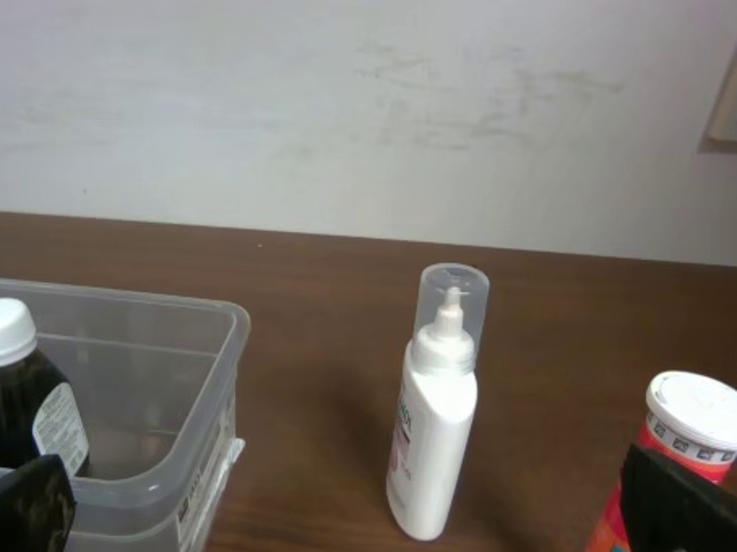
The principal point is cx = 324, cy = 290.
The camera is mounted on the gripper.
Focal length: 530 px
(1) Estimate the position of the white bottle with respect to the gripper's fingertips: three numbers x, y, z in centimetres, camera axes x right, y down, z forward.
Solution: (5.2, 0.7, 14.3)
